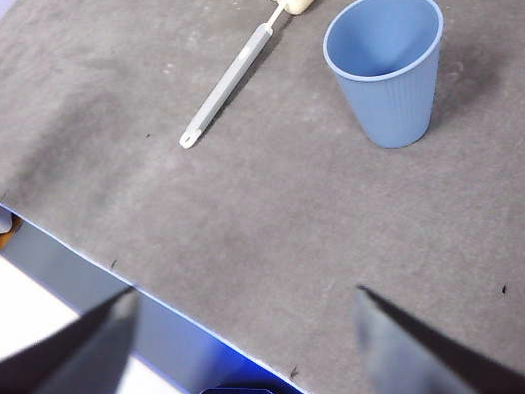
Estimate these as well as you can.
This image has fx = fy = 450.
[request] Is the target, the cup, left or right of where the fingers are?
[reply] right
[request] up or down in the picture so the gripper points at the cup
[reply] up
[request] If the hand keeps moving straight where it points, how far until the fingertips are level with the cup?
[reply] 276 millimeters
